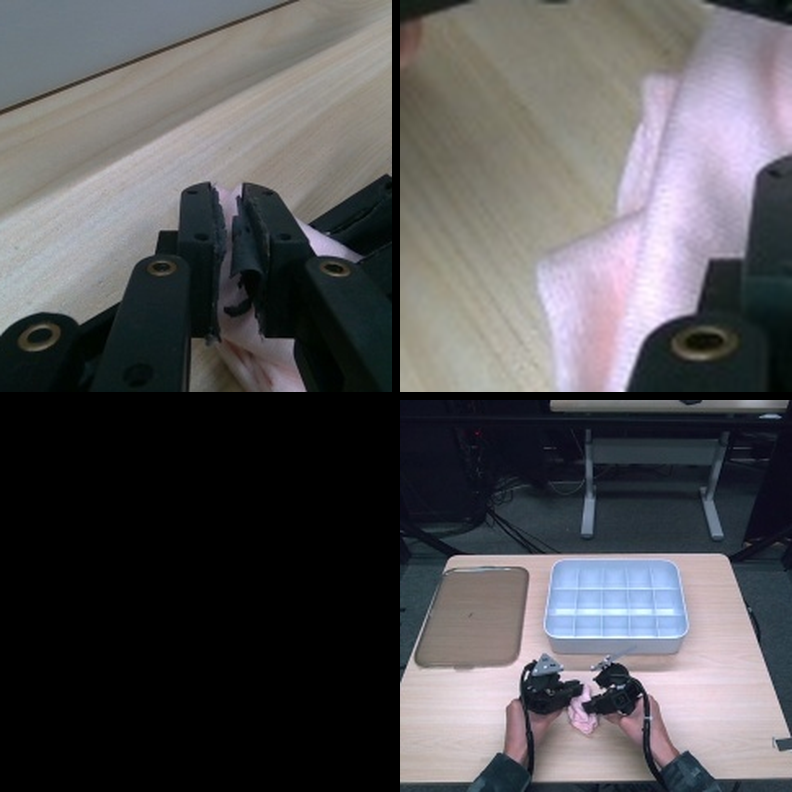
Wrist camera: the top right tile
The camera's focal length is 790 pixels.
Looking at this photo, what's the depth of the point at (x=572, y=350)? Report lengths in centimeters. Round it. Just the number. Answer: 11
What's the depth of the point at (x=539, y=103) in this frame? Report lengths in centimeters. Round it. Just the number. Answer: 16
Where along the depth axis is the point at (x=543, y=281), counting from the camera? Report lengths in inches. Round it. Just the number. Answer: 5
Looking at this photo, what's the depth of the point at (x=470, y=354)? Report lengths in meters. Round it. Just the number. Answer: 0.15
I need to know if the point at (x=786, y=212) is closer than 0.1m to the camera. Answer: yes
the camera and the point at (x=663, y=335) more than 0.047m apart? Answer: yes
